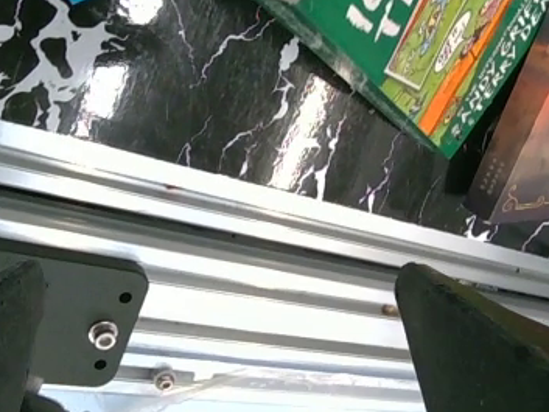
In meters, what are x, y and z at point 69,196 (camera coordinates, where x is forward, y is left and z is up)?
(0.264, 0.091, 0.004)

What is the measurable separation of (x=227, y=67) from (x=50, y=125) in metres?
0.080

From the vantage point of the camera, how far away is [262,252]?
1.052 feet

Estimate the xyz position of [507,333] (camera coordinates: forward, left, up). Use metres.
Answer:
(0.100, -0.037, -0.020)

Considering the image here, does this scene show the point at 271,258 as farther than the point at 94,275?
Yes

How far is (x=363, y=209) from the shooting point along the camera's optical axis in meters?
0.332

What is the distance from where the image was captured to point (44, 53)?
231mm

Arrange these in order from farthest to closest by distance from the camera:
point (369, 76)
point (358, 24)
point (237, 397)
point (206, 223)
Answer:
point (237, 397)
point (206, 223)
point (369, 76)
point (358, 24)

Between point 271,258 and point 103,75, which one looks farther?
point 271,258

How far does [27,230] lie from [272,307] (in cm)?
14.0

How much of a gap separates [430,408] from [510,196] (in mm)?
226

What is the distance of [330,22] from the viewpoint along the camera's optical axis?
15.1 centimetres

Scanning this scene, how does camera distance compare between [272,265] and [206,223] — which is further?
[272,265]

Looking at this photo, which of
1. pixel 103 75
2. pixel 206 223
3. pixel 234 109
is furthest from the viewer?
pixel 206 223

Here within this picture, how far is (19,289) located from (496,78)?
24.6 centimetres

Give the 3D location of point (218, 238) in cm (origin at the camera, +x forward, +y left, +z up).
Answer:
(30.9, 2.9, -1.7)

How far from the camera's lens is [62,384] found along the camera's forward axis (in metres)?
0.302

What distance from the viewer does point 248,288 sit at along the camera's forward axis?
0.326 m

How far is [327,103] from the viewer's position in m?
0.293

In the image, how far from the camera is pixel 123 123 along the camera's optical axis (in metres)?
0.257

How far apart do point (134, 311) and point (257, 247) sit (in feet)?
0.231

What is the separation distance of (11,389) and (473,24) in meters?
0.203

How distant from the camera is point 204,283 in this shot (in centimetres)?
31.3
